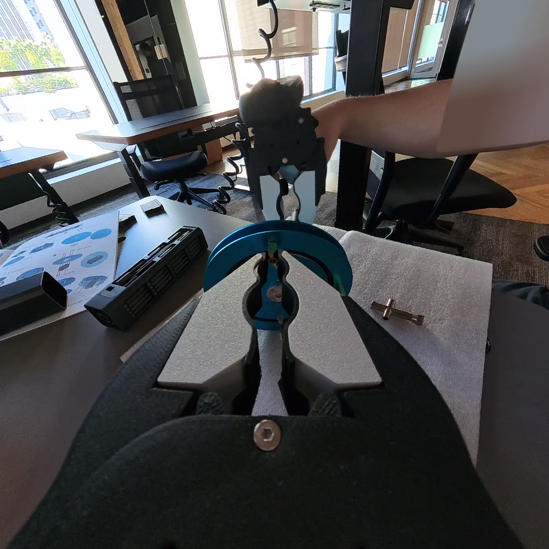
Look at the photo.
<question>Tell me the distance from the viewpoint to the spot at (2, 461).</question>
<answer>0.18 meters.</answer>
<question>Estimate the distance from the camera to the spot at (73, 114).</question>
<answer>2.53 meters.</answer>
<question>For this image, determine the depth of the spot at (15, 236).</question>
<answer>2.25 meters.</answer>
<question>Judging from the image, how far is the spot at (141, 397) from the spot at (15, 236)?</question>
<answer>3.34 meters.</answer>
<question>What is the distance between the camera and the spot at (141, 397)?</question>
<answer>0.06 meters.</answer>
